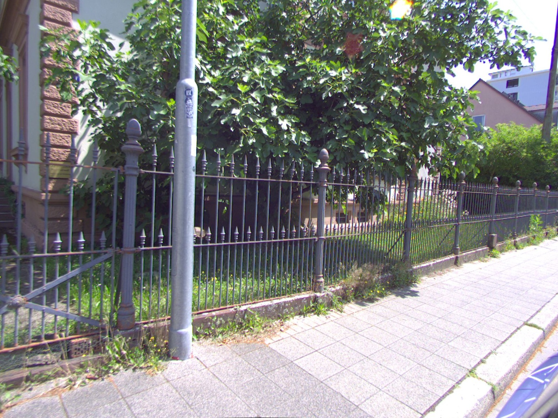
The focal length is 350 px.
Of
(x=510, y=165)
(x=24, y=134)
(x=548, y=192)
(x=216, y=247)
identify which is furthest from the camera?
(x=510, y=165)

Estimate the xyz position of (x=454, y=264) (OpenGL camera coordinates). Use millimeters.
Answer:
(3204, -983, -6535)

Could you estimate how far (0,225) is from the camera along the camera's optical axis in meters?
7.47

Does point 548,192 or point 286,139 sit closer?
point 286,139

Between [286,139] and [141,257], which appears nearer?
[286,139]

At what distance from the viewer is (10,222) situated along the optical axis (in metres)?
7.59

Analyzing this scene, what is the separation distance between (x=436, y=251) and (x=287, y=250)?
107 inches

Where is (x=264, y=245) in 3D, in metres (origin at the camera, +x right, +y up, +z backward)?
(-0.26, -0.63, -6.18)

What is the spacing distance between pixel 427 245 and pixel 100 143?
6585mm

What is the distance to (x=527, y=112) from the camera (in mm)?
32822

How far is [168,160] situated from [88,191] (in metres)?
2.01

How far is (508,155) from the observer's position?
15.4 metres

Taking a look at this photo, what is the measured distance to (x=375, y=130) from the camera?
472 cm

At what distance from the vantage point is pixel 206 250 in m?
5.34

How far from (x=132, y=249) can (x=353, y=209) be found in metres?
6.34

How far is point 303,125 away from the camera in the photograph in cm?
511

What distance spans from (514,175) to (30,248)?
1752 cm

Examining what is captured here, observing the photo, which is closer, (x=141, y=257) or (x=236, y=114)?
(x=236, y=114)

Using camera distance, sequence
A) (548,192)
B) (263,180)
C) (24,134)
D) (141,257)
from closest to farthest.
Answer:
(24,134) < (263,180) < (141,257) < (548,192)

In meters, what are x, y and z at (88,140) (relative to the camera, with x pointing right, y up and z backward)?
(-3.18, 1.11, -5.59)

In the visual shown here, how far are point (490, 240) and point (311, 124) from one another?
17.8ft

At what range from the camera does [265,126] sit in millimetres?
3904

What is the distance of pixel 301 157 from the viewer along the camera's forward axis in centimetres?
448
